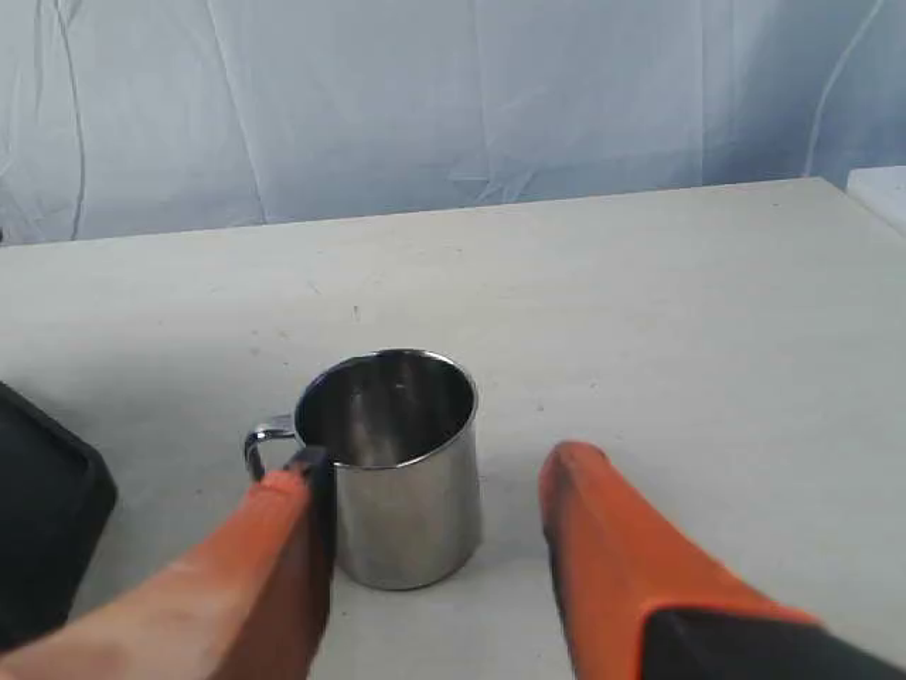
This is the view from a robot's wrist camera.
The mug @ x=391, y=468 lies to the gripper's left.
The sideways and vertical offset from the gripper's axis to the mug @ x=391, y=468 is 2.2cm left and 8.5cm down.
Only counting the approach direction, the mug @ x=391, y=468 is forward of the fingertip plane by 14.0cm.
